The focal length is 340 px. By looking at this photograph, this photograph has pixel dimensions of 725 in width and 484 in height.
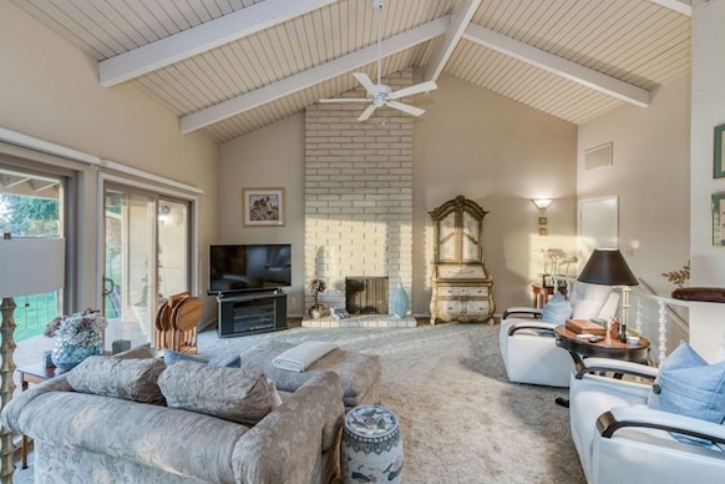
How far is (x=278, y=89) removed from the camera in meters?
4.30

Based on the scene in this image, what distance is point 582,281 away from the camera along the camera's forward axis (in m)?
2.67

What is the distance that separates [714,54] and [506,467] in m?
3.35

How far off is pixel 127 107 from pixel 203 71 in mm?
858

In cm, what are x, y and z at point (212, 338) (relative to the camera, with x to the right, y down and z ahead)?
(-204, 130, 457)

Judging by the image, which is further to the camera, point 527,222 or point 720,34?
point 527,222

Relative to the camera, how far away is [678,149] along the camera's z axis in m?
3.90

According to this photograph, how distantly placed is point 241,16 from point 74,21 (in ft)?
3.92

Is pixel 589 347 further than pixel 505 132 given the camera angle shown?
No

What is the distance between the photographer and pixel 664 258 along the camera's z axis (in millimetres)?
4095

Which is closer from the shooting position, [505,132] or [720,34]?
[720,34]

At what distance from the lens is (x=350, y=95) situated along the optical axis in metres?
5.57

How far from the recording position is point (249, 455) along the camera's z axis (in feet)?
3.79

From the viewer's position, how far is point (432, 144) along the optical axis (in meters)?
5.72

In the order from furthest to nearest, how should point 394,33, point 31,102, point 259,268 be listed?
point 259,268
point 394,33
point 31,102

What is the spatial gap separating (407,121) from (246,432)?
5.19 m

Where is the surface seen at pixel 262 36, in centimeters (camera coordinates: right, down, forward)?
(-101, -205, 337)

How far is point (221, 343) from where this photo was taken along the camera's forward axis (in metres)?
4.37

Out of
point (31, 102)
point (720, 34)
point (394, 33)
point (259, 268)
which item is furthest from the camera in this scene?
point (259, 268)

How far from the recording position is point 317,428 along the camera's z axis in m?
1.51

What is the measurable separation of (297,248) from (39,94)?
3774 millimetres

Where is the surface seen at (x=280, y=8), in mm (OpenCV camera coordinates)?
(-699, -1985, 2865)

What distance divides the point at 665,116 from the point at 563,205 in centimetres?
183
